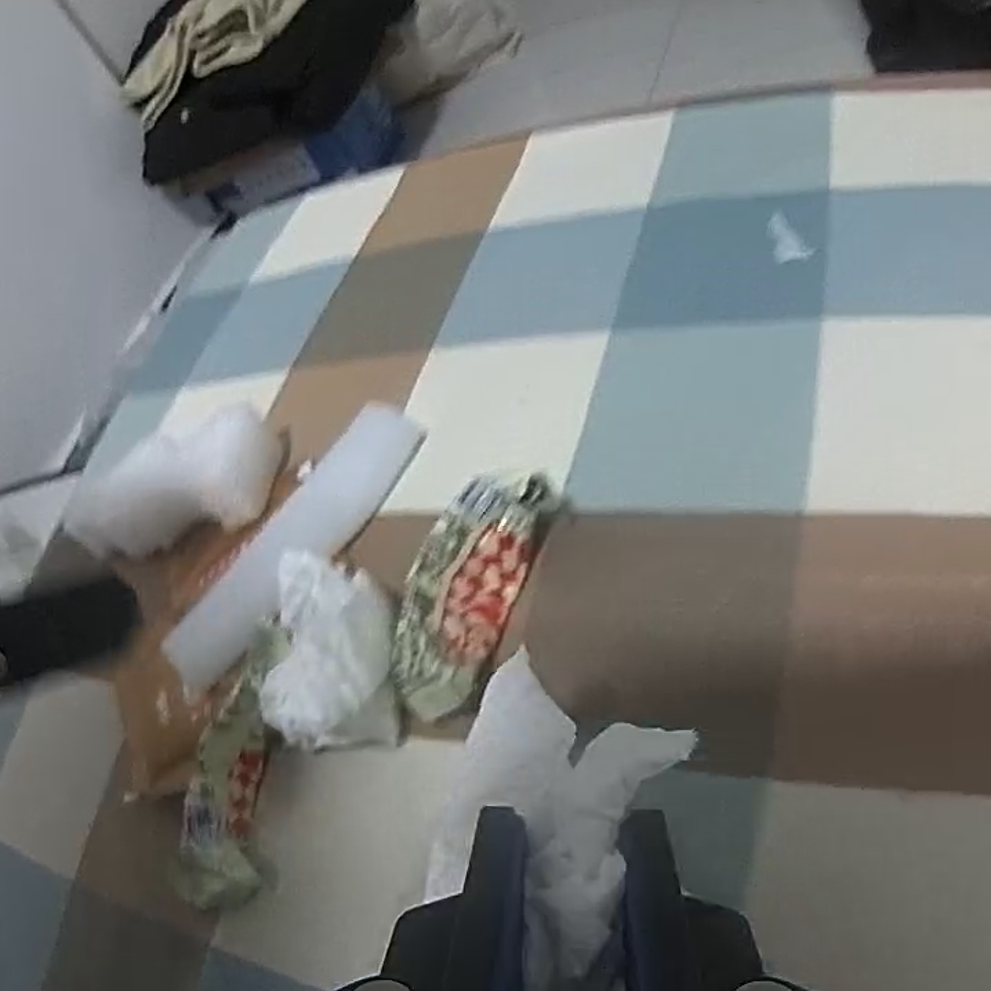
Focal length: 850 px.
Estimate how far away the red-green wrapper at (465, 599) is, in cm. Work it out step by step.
True size ≈ 2.7 cm
Edges: (407, 575), (511, 618)
Size in the image = √((511 - 407)² + (618 - 575)²) = 113 px
Depth = focal length × true size / size in the image = 850 × 2.7 / 113 = 20.3 cm
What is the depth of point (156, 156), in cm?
104.4
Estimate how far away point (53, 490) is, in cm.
80.8
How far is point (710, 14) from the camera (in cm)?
126.3
